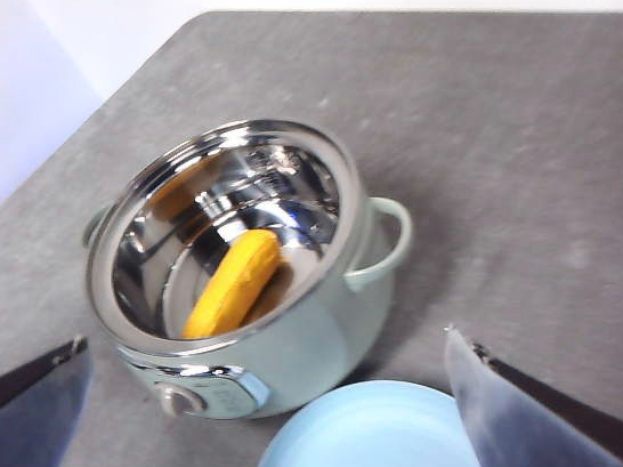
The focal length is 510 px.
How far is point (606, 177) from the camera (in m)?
0.46
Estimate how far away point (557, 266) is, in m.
0.43
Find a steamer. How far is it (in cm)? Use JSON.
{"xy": [276, 356], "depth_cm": 35.7}
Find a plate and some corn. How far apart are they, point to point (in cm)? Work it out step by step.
Plate: pixel (378, 459), depth ≈ 38.3 cm
Corn: pixel (232, 282), depth ≈ 43.1 cm
Gap in the image plane ≈ 17.1 cm
Depth gap = 43.1 − 38.3 = 4.8 cm
Distance = √(gap in the image plane² + depth gap²) = √(17.1² + 4.8²) = 17.8 cm
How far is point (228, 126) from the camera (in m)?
0.46
